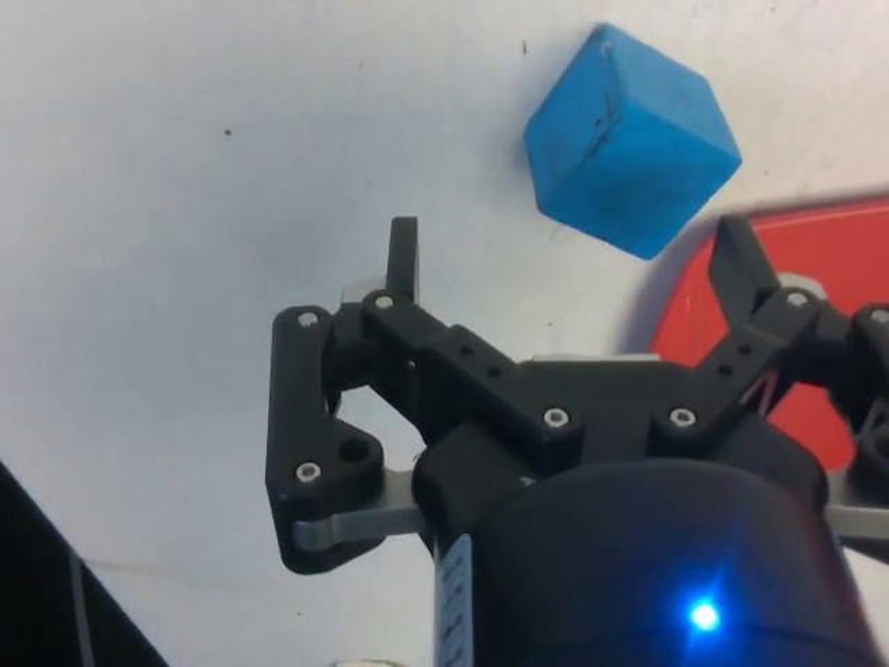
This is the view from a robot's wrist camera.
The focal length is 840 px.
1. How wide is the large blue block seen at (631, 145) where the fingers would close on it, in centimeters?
That'd be about 6.7 centimeters.
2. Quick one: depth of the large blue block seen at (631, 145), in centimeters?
26.4 centimeters.
